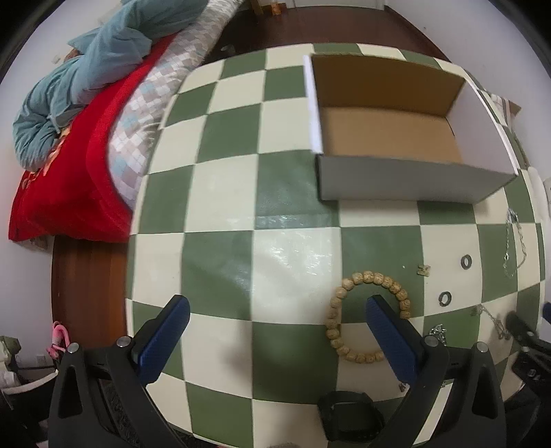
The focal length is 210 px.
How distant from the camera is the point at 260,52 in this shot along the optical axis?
0.26 meters

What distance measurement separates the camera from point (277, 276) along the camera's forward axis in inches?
6.83

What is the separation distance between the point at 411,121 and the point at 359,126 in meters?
0.07

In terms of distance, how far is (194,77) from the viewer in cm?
27.2

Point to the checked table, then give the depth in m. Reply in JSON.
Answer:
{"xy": [220, 262], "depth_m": 0.186}

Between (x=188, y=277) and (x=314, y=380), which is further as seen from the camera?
(x=188, y=277)

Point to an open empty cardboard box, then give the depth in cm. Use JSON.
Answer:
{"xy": [389, 138], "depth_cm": 17.8}

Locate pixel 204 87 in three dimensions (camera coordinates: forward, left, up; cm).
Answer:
(25.6, 11.3, 22.8)

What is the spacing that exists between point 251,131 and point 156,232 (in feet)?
0.51

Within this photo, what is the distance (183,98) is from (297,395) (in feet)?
1.35

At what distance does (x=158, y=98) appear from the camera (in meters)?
0.29

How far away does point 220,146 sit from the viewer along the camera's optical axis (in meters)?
0.22

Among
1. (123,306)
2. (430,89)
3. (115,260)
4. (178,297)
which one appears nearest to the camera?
(178,297)

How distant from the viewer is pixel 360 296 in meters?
0.16

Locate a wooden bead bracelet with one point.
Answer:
(365, 317)

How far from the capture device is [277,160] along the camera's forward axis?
0.649 ft

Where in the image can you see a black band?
(350, 415)

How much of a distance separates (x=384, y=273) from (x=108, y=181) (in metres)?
0.40

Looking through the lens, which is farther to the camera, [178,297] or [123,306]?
[123,306]

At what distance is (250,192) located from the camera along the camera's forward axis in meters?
0.20

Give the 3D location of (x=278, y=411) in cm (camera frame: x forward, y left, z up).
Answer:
(14.4, -0.1, -16.3)
